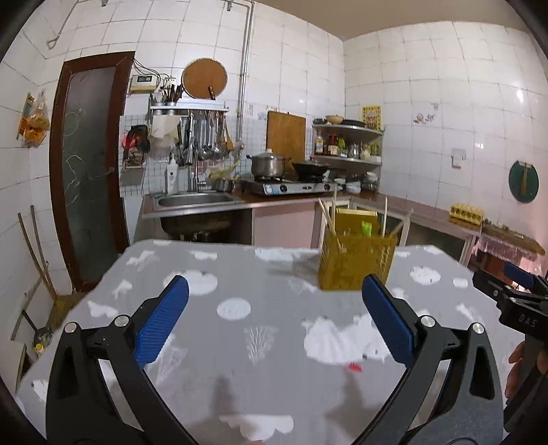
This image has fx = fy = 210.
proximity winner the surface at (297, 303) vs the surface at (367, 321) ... the surface at (367, 321)
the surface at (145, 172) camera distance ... 1.304 metres
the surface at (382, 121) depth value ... 1.847 metres
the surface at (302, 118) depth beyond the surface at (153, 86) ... 0.792 metres
